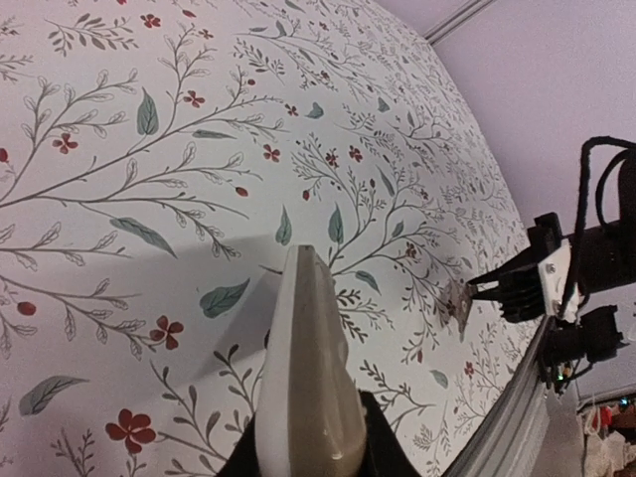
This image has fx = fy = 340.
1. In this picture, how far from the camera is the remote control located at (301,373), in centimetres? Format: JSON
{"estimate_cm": 6.4}
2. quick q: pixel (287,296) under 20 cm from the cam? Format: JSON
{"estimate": true}
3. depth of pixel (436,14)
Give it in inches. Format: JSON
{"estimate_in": 27.4}
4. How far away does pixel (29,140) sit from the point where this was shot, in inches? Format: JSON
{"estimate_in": 4.6}
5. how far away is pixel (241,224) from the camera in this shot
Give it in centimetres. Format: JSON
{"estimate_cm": 18.3}
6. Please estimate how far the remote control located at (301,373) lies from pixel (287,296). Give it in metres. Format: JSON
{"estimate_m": 0.037}
